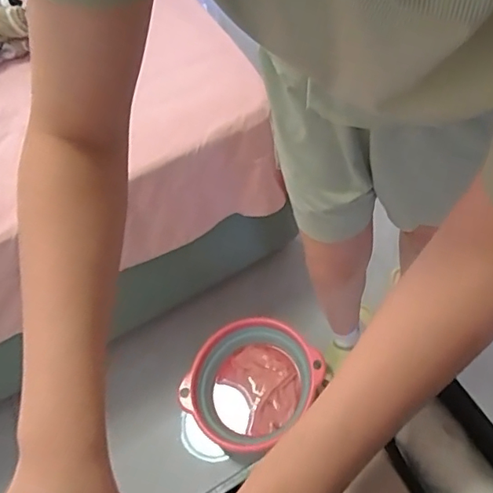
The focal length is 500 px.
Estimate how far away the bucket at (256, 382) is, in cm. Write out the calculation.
Edges: (297, 332), (203, 434)
Real size ~ 31.0 cm
Apparent size = sqrt((297 - 203)**2 + (434 - 332)**2) = 139 px
Distance = focal length * real size / apparent size = 500 * 31.0 / 139 = 111.5 cm
